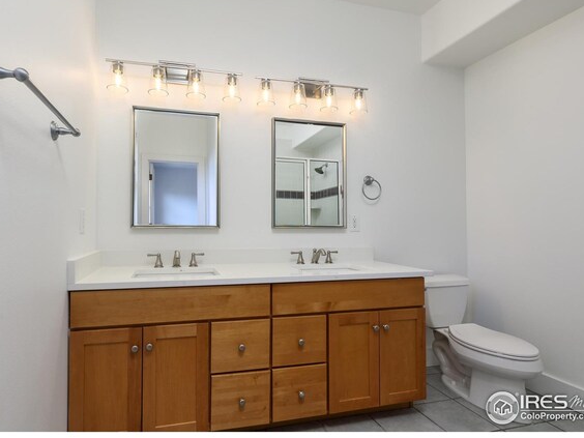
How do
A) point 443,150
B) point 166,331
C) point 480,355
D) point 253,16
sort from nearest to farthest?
point 166,331, point 480,355, point 253,16, point 443,150

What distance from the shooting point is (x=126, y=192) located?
2.00 meters

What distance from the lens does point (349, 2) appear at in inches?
96.1

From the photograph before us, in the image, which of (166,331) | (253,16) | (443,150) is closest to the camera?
(166,331)

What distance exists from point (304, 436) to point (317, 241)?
1.75m

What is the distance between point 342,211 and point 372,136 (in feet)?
1.96

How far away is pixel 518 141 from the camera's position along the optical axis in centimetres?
233

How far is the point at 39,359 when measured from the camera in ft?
3.52

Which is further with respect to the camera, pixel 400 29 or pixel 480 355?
pixel 400 29

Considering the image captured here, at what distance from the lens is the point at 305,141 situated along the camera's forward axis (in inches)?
91.8

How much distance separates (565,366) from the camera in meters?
2.02

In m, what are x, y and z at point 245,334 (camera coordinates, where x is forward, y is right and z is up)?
(1.61, -0.22, -0.55)

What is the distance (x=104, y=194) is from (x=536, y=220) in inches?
104

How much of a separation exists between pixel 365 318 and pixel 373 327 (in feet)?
0.23

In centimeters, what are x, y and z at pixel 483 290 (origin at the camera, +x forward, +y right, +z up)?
(258, 141, -53)

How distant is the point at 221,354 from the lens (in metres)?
1.57

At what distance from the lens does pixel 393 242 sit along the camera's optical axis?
2.50 meters

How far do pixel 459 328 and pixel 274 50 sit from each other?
2137 mm

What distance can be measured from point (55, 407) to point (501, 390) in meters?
2.14

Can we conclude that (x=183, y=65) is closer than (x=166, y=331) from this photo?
No

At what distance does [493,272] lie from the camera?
98.4 inches

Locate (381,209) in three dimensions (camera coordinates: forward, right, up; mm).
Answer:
(2487, 640, 65)

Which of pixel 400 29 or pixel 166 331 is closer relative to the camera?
pixel 166 331
